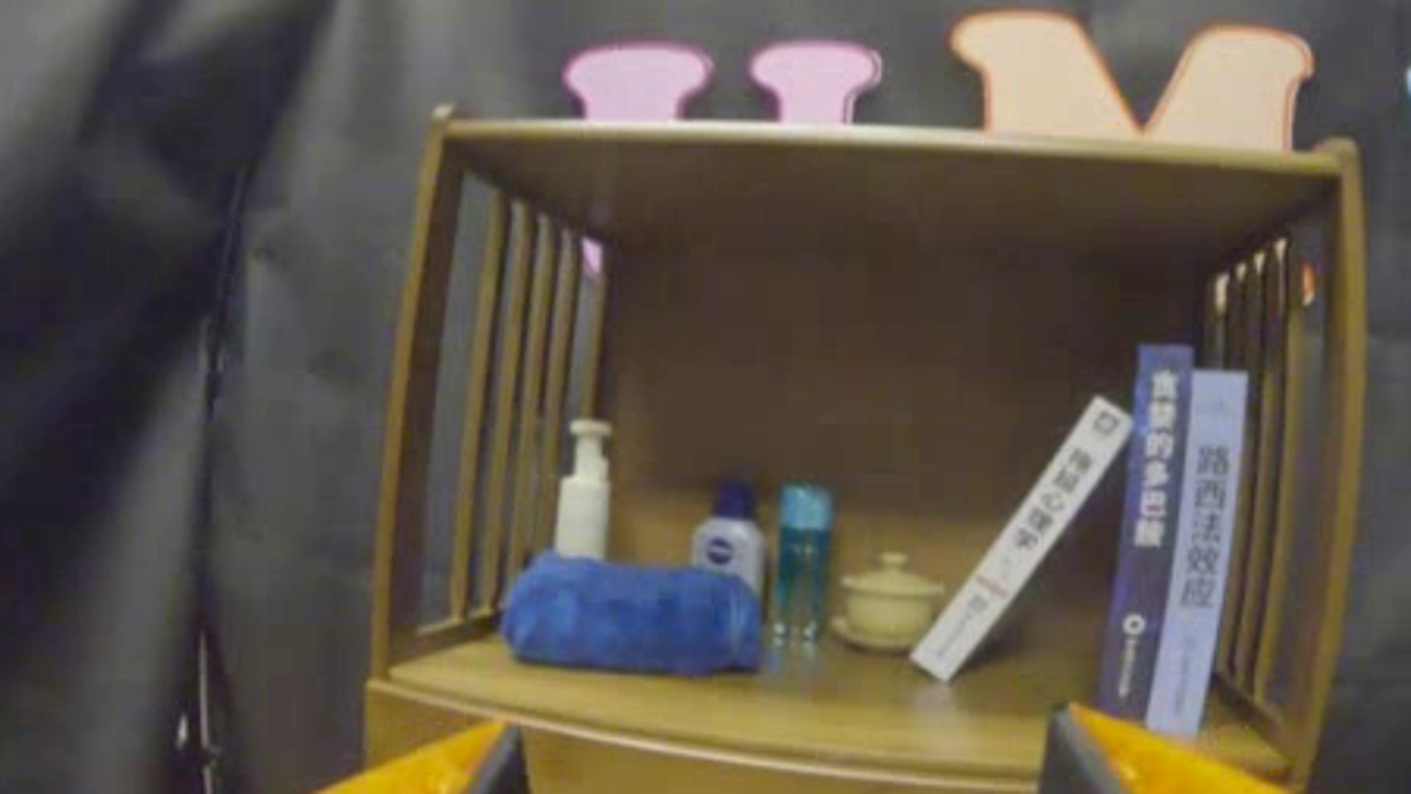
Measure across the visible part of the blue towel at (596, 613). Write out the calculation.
Actual size: about 16.8 cm
Endpoints: (506, 607), (759, 626)
Apparent size = sqrt((759 - 506)^2 + (626 - 607)^2) = 254 px
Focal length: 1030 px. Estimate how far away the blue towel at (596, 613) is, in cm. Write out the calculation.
Distance = focal length * actual size / apparent size = 1030 * 16.8 / 254 = 68.1 cm
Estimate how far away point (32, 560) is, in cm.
67.0
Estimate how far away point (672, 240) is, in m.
0.90
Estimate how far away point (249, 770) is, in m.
0.83
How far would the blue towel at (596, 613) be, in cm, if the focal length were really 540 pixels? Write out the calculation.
Distance = focal length * actual size / apparent size = 540 * 16.8 / 254 = 35.7 cm
